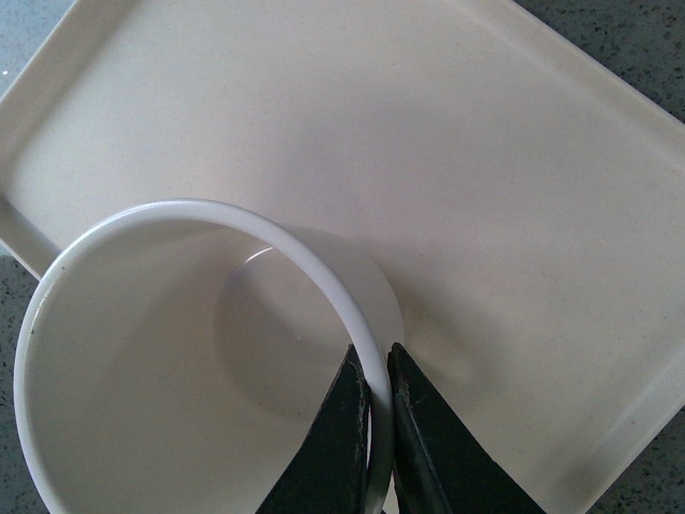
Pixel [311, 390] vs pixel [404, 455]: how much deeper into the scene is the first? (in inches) 4.1
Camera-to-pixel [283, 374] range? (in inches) 7.1
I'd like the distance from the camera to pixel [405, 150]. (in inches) 7.2
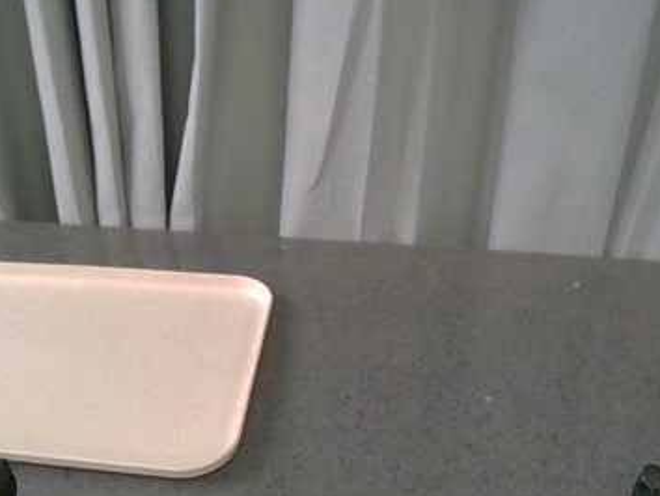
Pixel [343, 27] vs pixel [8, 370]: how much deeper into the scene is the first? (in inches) 3.0
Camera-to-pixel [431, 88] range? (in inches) 24.6
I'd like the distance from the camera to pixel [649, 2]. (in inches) 21.9
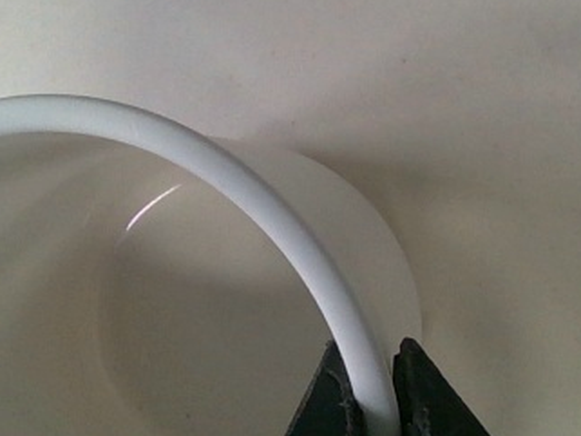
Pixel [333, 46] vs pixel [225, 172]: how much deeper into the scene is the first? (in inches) 3.6
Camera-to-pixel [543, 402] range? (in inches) 6.4
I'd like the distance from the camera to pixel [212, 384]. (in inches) 7.1
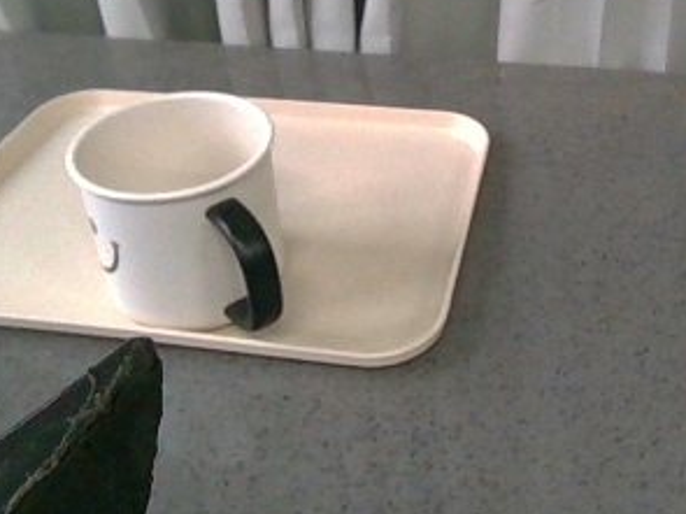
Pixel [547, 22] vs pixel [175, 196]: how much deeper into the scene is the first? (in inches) 8.9
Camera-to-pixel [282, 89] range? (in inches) 26.6
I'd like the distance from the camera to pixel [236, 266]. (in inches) 17.6
